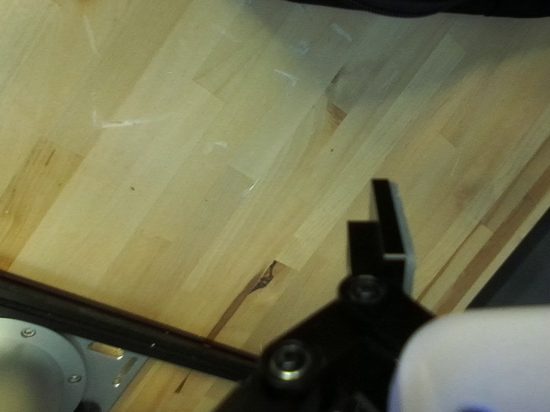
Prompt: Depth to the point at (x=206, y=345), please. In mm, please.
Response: 433 mm

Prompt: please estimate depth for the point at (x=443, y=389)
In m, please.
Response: 0.074 m

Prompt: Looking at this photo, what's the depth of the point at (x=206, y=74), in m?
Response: 0.342 m

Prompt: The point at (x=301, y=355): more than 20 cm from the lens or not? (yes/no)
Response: no

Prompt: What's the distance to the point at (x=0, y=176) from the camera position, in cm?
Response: 33.7 cm

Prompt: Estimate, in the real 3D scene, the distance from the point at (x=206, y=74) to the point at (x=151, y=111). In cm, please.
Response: 4.5 cm

